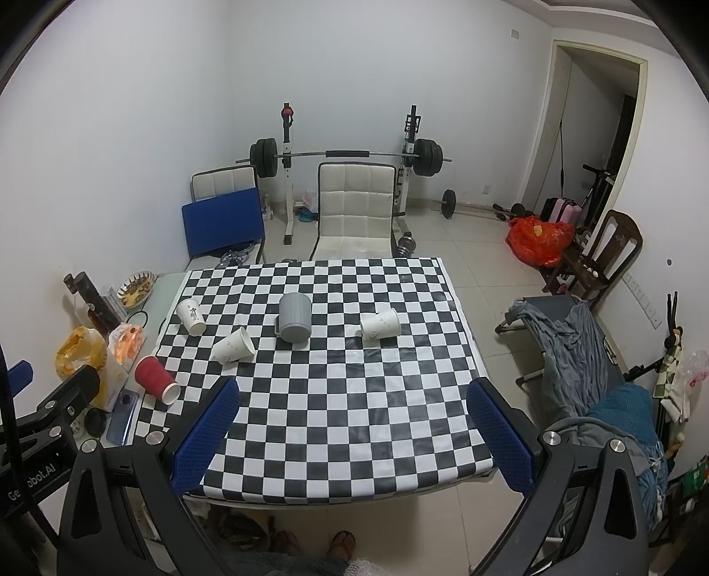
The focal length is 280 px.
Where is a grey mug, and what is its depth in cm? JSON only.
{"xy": [294, 322], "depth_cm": 64.3}
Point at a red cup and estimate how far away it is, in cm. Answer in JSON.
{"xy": [151, 375], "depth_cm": 50.7}
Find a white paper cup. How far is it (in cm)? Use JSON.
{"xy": [188, 309], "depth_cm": 66.5}
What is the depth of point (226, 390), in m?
0.106
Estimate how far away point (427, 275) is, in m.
0.883
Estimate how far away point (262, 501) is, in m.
0.429
